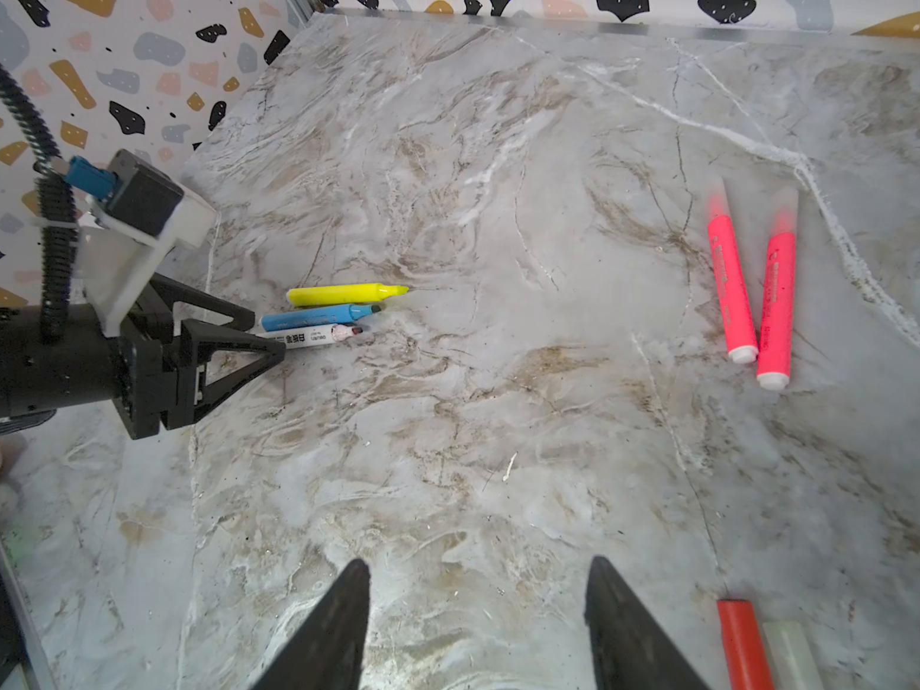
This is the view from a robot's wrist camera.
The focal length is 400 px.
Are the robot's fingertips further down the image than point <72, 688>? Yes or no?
no

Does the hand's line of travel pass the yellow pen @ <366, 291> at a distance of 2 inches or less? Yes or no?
no

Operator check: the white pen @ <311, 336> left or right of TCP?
left

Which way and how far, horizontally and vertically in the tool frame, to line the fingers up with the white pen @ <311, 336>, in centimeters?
left by 14.5 centimeters, down by 5.2 centimeters

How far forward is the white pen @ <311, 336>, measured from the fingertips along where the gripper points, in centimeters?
~24.6 centimeters

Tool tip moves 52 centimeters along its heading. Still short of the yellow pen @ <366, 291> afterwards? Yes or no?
no

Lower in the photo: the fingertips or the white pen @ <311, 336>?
the fingertips

